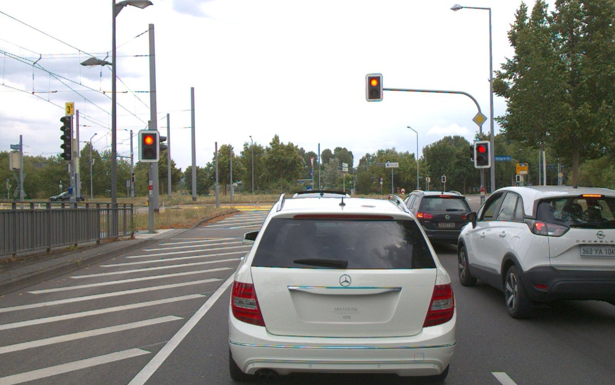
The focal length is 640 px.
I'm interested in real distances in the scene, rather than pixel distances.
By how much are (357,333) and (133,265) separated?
938 centimetres

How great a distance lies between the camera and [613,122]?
32720 millimetres

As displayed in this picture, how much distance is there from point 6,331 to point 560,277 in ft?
20.1

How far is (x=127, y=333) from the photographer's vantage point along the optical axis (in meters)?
6.77

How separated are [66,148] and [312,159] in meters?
24.3

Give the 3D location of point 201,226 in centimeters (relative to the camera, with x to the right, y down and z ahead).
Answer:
(-398, 121, 2423)

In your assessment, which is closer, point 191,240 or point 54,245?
point 54,245

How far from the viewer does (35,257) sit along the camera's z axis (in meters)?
11.8

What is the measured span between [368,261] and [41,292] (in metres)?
6.75

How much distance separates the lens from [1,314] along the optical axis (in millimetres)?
7811

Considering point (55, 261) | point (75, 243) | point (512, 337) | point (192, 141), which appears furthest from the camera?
point (192, 141)

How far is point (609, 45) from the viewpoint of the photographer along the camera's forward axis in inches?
1257

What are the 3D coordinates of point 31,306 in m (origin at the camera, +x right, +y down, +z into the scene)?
(-3.55, 1.40, 8.39)

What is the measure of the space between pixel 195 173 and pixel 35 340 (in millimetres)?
44438

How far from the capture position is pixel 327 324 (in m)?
4.20

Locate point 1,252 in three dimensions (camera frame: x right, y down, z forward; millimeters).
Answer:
(-4953, 921, 10558)

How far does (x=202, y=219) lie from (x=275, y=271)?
21652 mm

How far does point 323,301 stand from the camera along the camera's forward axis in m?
4.32

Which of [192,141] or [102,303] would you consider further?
[192,141]

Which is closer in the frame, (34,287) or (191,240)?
(34,287)

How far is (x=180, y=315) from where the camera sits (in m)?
7.86

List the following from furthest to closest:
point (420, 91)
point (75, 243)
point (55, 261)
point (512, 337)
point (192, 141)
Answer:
1. point (192, 141)
2. point (420, 91)
3. point (75, 243)
4. point (55, 261)
5. point (512, 337)

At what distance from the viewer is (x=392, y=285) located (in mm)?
4276
